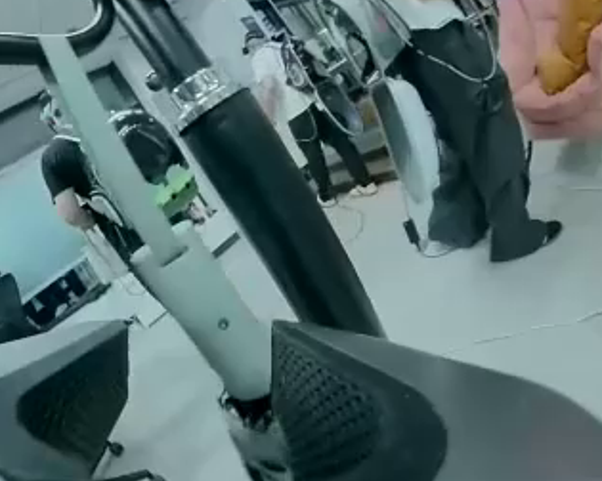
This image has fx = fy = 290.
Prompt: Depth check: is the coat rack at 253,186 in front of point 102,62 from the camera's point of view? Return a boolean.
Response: True

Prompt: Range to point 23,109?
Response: 1.819 m.

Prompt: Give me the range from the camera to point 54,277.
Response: 2.123 m.

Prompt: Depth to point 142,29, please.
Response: 0.112 m.

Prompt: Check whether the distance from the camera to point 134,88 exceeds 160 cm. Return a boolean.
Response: True

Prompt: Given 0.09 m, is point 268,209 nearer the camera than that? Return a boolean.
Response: False

